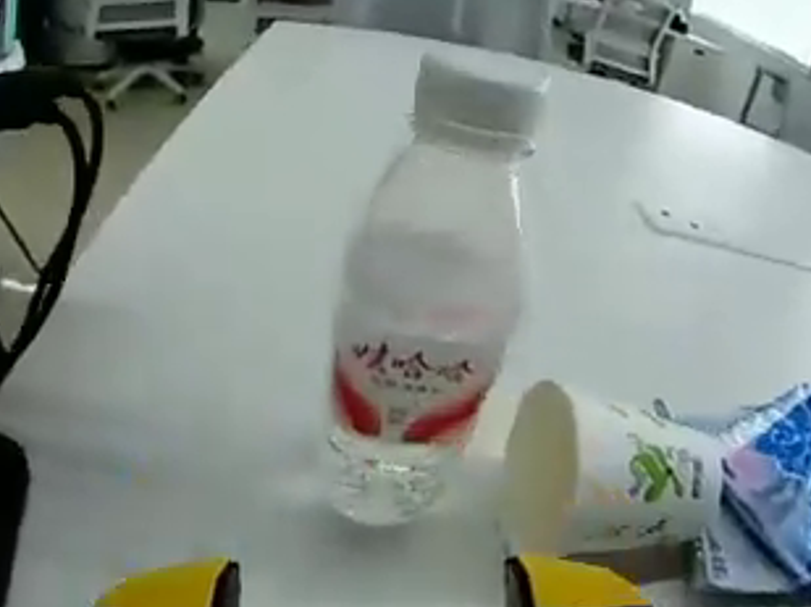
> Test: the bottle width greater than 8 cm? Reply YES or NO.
NO.
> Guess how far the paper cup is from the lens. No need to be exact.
~18 cm.
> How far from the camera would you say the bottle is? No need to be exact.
~14 cm.
